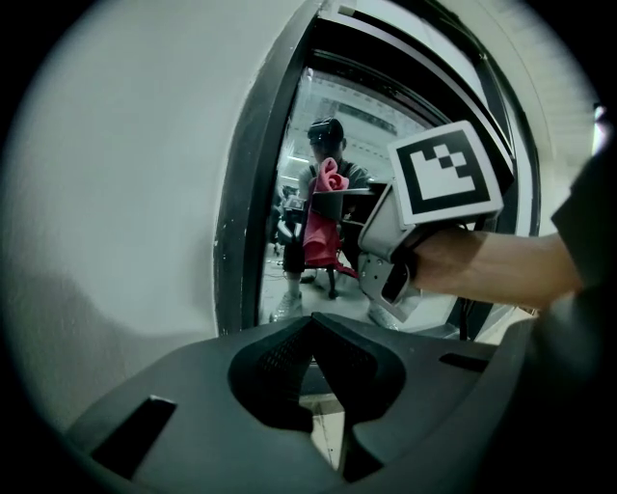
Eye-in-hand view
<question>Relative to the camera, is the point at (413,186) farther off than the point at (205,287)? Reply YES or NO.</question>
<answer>NO</answer>
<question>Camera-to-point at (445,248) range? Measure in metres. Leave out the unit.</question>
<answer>0.087</answer>
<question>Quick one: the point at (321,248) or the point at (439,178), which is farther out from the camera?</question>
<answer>point at (321,248)</answer>
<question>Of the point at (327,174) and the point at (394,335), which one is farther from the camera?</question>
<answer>point at (327,174)</answer>
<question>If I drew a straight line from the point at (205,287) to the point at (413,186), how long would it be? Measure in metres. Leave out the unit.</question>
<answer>0.215</answer>
